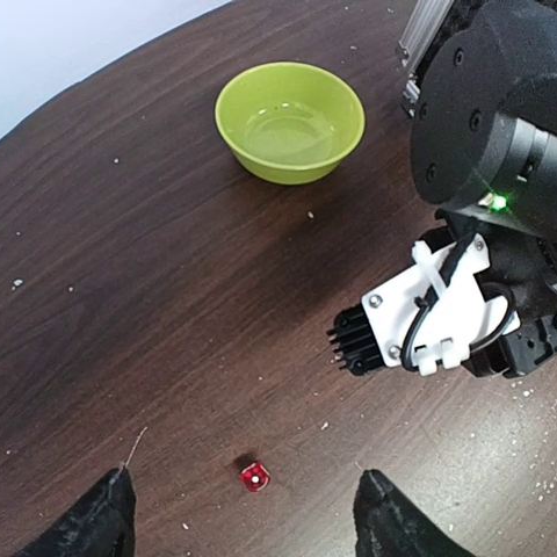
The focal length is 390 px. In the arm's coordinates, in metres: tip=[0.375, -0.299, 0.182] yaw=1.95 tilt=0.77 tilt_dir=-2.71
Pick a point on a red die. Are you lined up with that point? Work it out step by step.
Red die: at (253, 476)
Spot straight below the gripper: (255, 450)
Gap right in the image ≈ -0.002 m
Gap up in the image ≈ -0.018 m
Image right, in the arm's axes = (cos(yaw), sin(yaw)) = (cos(1.95), sin(1.95)) = (-0.370, 0.929)
Image up, in the arm's axes = (-sin(yaw), cos(yaw)) = (-0.929, -0.370)
Move = gap right · image right + gap up · image up = -0.002 · (-0.370, 0.929) + (-0.018) · (-0.929, -0.370) = (0.017, 0.005) m
Goal = tip + move = (0.375, -0.299) + (0.017, 0.005) = (0.392, -0.294) m
Distance to move = √(0.017² + 0.005²) = 0.018 m
Lined up (within 0.02 m)? 0.018 < 0.02, so yes
